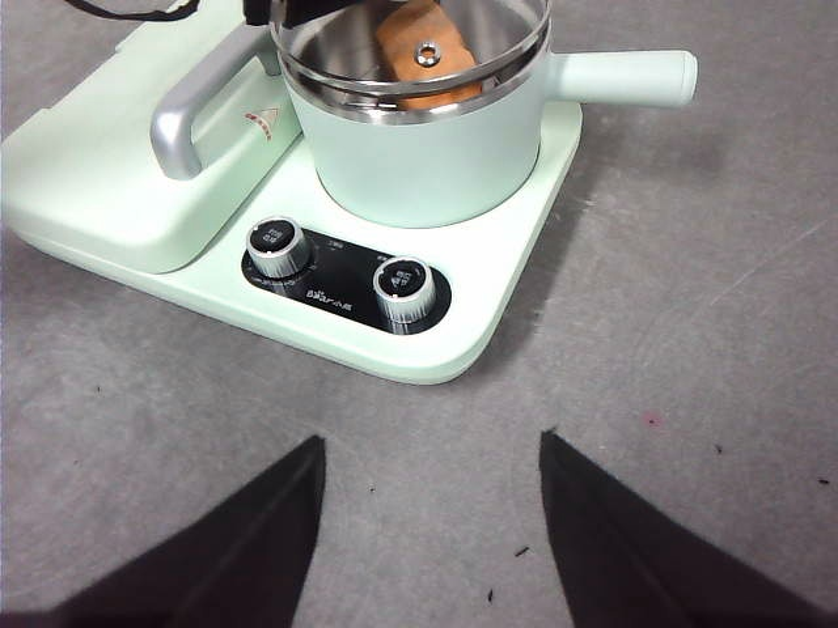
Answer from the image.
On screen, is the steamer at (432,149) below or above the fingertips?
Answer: above
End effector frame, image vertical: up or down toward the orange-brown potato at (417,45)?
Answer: up
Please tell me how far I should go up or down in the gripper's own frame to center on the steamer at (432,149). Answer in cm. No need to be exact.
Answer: up: 4 centimetres
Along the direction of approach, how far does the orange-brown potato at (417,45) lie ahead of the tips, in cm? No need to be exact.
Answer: 26 centimetres
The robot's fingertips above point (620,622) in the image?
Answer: yes
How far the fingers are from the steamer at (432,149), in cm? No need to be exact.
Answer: 22 centimetres
